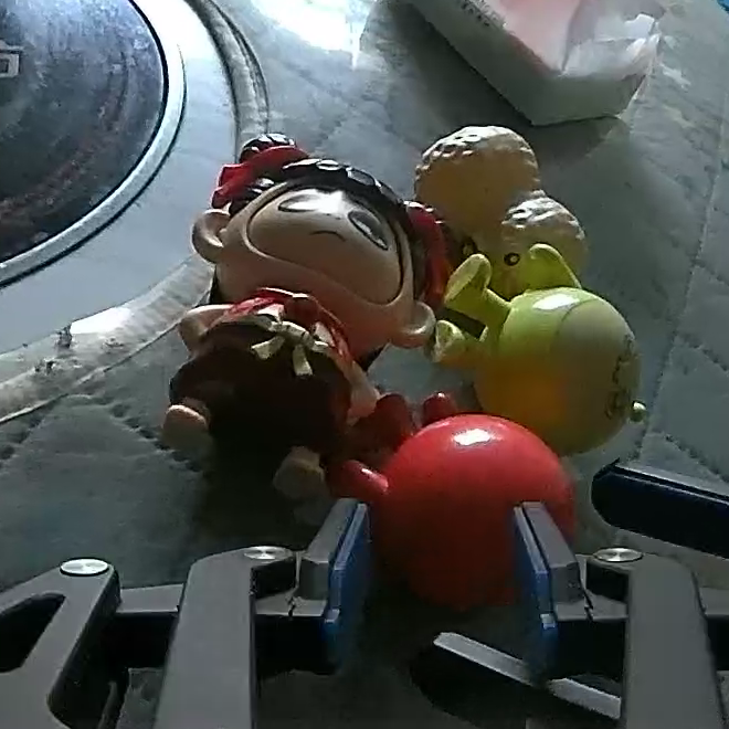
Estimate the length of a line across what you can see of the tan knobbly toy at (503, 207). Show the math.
True span: about 3.6 cm
Opposite edges: (462, 245), (539, 175)
Apparent span = sqrt((539 - 462)^2 + (245 - 175)^2) = 104 px
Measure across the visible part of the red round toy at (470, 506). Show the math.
True span: about 4.6 cm
Opposite edges: (393, 570), (546, 445)
Apparent span = sqrt((546 - 393)^2 + (570 - 445)^2) = 198 px
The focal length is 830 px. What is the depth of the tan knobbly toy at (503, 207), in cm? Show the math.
Depth = focal length * true span / apparent span = 830 * 3.6 / 104 = 28.7 cm
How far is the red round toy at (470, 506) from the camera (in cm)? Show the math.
Depth = focal length * true span / apparent span = 830 * 4.6 / 198 = 19.3 cm
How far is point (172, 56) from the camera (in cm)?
30.7
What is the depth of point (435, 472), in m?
0.182
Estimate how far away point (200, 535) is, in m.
0.192
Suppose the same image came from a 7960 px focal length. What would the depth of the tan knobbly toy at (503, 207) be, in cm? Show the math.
Depth = focal length * true span / apparent span = 7960 * 3.6 / 104 = 275.5 cm
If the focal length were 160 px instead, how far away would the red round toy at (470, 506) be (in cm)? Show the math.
Depth = focal length * true span / apparent span = 160 * 4.6 / 198 = 3.7 cm
